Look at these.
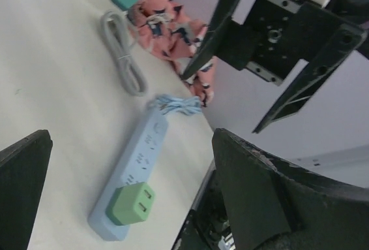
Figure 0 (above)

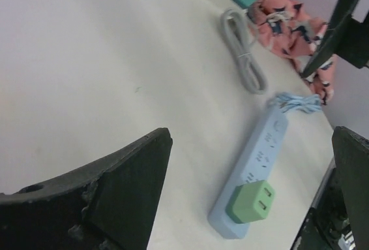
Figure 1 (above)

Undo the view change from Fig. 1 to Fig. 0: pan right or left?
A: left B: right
A
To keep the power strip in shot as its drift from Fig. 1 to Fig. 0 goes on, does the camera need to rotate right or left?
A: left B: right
A
